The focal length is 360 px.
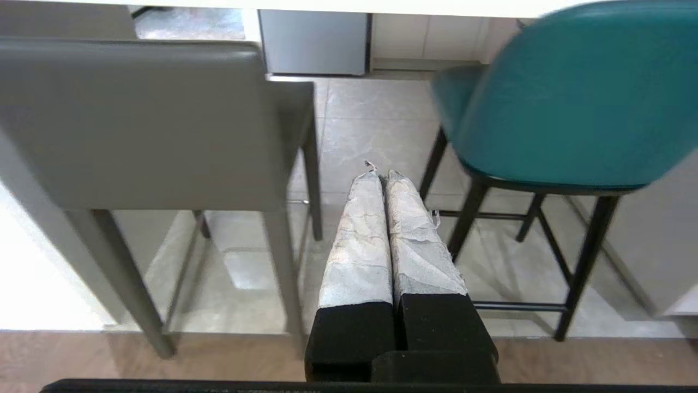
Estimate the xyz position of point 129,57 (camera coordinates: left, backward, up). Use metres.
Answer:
(0.255, -0.405, 0.167)

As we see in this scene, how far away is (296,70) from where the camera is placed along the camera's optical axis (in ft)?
7.360

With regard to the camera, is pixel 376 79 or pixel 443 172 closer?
pixel 443 172

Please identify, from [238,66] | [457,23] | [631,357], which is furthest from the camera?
[457,23]

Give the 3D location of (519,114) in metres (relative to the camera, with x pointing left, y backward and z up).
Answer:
(-0.251, -0.522, 0.129)

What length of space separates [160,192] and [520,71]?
557 millimetres

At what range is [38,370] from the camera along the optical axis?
904 mm

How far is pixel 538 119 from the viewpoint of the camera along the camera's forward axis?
519mm

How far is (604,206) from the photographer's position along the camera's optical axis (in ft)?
2.372

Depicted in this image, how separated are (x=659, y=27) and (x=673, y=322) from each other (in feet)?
3.363

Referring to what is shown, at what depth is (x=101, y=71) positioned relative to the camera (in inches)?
16.35

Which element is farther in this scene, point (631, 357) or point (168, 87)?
point (631, 357)

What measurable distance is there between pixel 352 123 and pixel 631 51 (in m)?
1.462

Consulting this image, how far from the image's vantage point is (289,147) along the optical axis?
25.81 inches

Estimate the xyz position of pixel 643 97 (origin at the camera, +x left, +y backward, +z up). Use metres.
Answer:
(-0.396, -0.473, 0.140)

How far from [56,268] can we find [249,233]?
551 millimetres

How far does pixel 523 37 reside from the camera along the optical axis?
45.1 cm

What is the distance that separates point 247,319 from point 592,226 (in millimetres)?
904

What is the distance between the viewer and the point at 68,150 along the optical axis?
0.494 metres

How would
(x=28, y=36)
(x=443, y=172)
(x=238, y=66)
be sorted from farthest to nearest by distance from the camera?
(x=443, y=172) → (x=28, y=36) → (x=238, y=66)

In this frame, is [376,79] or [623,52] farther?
[376,79]

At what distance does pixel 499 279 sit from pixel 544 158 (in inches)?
26.41

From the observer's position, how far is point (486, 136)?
1.909ft
